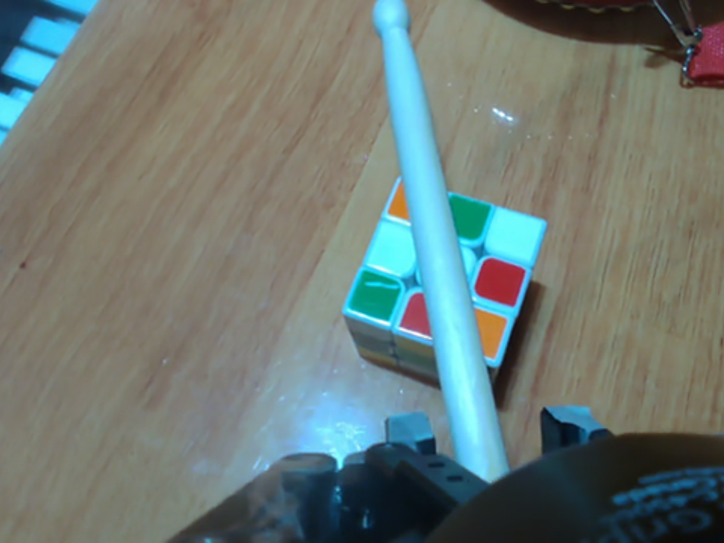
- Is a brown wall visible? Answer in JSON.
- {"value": false}
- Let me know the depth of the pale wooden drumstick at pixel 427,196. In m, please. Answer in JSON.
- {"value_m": 0.227}
